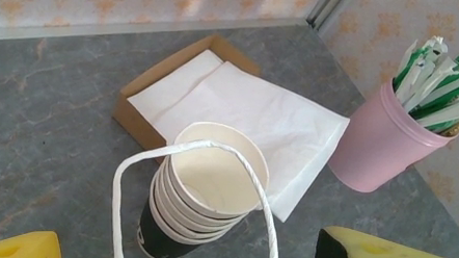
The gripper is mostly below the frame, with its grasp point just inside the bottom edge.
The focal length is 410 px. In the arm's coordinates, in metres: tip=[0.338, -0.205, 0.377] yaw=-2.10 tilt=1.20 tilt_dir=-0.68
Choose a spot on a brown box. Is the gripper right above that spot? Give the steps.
Brown box: at (127, 113)
Where the gripper would land: below the image
Gap right in the image: about 0.039 m
Gap up in the image: about 0.296 m
Image right, in the arm's axes = (cos(yaw), sin(yaw)) = (cos(-2.10), sin(-2.10)) = (-0.505, -0.863)
Image up, in the arm's axes = (-sin(yaw), cos(yaw)) = (0.863, -0.505)
Move = gap right * image right + gap up * image up = 0.039 * (-0.505, -0.863) + 0.296 * (0.863, -0.505) = (0.236, -0.183) m
Target = tip + move = (0.338, -0.205) + (0.236, -0.183) = (0.574, -0.388) m
Distance to move = sqrt(0.236^2 + (-0.183)^2) = 0.299 m
Lined up (within 0.02 m)? 0.299 >= 0.02, so no
